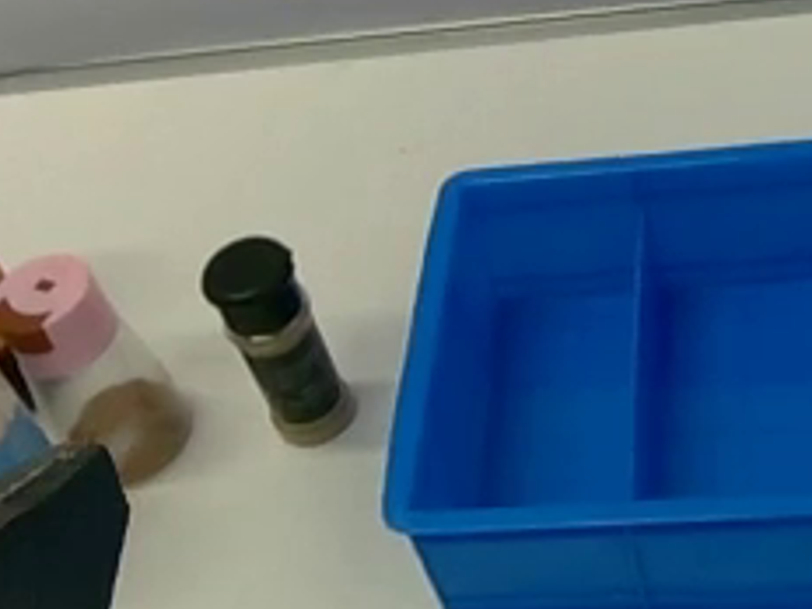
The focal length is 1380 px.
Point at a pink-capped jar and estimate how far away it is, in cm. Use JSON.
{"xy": [103, 390], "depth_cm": 62.4}
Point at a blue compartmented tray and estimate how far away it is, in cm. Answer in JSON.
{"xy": [701, 379], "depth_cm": 63.3}
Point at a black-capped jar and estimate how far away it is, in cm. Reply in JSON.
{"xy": [250, 285], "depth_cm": 58.8}
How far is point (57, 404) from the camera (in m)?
0.620
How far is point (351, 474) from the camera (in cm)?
63.8
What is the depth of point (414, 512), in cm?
51.5
